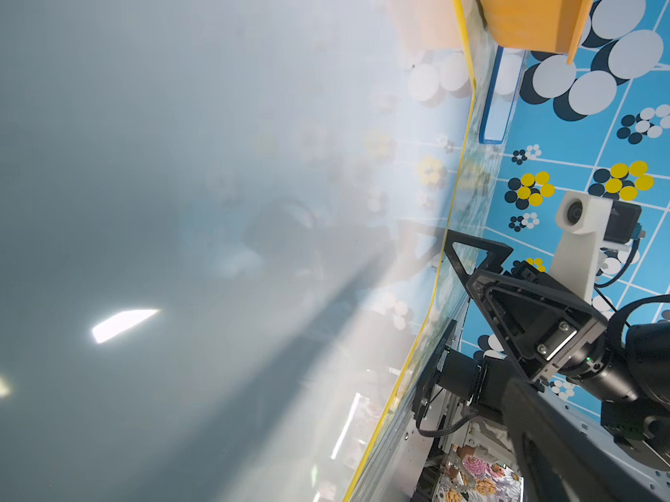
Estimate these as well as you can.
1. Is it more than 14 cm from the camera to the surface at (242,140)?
no
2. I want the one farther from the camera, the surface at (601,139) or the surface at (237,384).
The surface at (601,139), I'd say.
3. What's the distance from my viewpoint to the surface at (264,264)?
8.9 cm, roughly.
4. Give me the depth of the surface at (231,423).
Its depth is about 10.6 cm.
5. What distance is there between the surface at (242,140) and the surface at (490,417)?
Roughly 48.9 cm.
